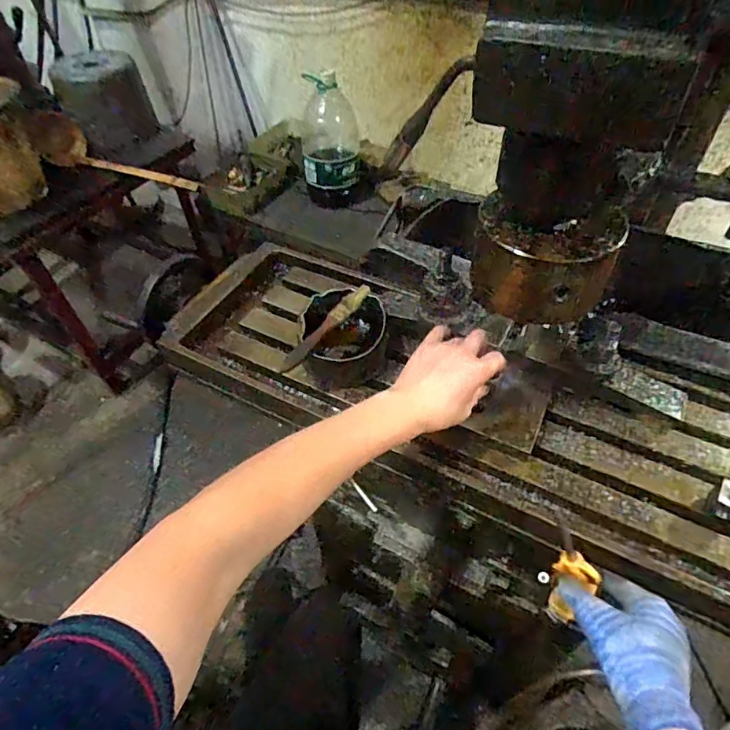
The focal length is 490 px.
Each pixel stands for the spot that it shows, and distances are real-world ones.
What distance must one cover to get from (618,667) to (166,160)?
179.6cm

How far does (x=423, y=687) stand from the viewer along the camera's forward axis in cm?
60.4

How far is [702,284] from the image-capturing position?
0.718m

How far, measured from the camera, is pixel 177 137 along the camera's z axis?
1.716m

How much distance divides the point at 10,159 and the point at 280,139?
0.892 meters

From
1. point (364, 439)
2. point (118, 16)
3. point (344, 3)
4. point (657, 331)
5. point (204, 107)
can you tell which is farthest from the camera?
point (204, 107)

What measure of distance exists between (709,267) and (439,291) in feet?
1.473

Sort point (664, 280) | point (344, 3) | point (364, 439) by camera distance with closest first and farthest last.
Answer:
point (364, 439)
point (664, 280)
point (344, 3)

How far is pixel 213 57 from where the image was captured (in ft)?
6.461

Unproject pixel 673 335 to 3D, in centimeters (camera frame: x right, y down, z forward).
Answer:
(35.5, -3.4, 56.6)

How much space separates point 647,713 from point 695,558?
6.30 inches

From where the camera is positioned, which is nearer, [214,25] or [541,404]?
[541,404]

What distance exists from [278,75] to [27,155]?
1107mm

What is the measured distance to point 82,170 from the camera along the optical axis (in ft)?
4.474

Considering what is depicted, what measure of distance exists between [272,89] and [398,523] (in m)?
1.946

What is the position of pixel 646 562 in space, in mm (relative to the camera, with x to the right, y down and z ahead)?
(250, 176, 438)

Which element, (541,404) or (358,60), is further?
(358,60)

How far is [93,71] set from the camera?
1387mm

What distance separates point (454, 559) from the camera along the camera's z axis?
0.611 metres

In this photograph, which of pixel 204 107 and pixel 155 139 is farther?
pixel 204 107

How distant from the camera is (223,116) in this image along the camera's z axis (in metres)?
2.123

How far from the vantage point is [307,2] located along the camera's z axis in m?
1.776

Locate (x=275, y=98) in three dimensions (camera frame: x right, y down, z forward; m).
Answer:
(-0.367, -1.096, 2.028)
